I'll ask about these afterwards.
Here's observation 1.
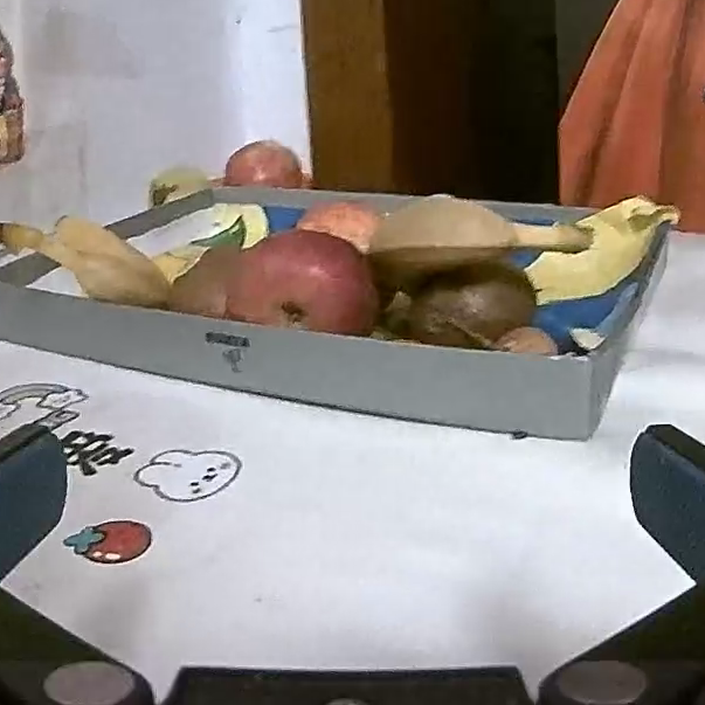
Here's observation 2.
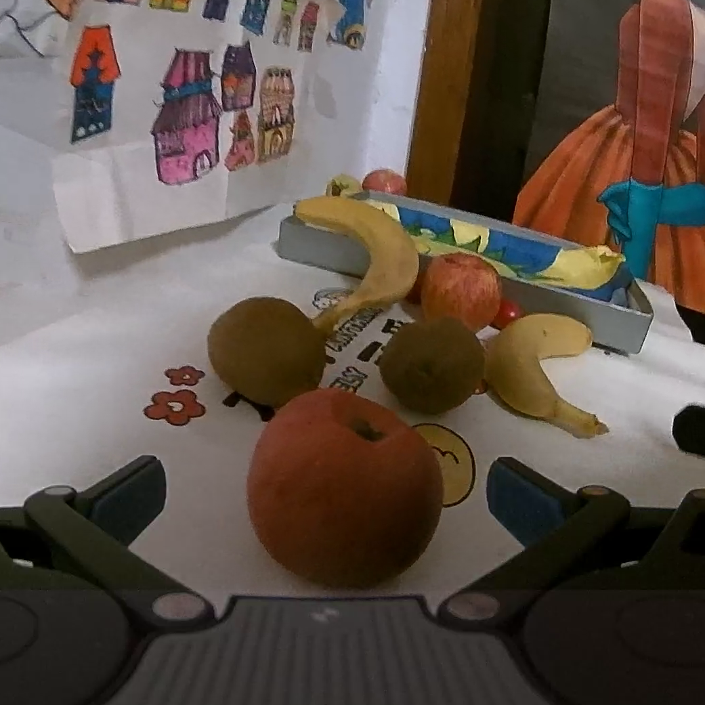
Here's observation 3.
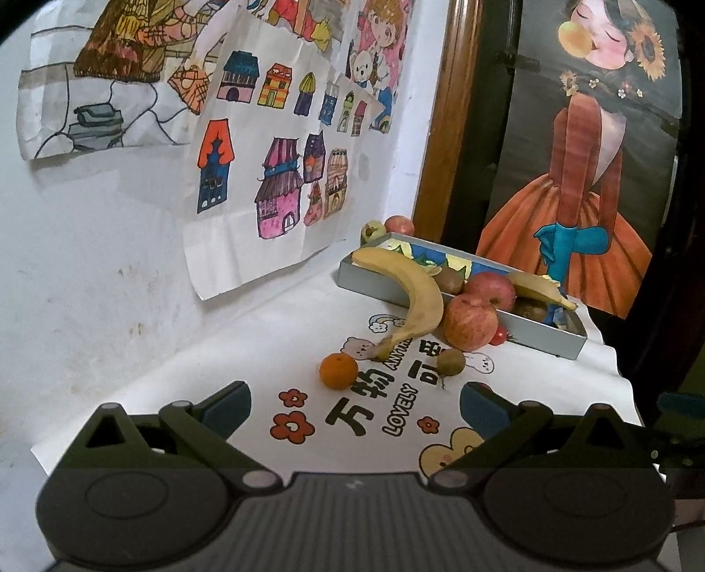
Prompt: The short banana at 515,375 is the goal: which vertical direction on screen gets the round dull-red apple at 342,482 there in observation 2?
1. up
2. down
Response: 1. up

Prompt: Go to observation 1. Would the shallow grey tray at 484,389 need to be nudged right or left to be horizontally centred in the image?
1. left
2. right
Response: 1. left

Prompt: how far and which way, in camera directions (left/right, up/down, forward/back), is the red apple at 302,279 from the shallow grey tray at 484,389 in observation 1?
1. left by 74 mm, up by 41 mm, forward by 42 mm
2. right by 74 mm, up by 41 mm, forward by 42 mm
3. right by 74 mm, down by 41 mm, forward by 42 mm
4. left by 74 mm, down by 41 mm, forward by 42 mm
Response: 1. left by 74 mm, up by 41 mm, forward by 42 mm

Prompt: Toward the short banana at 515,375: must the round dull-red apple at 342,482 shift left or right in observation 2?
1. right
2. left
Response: 1. right

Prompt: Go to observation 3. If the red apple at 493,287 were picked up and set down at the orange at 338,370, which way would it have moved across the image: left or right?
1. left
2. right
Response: 1. left

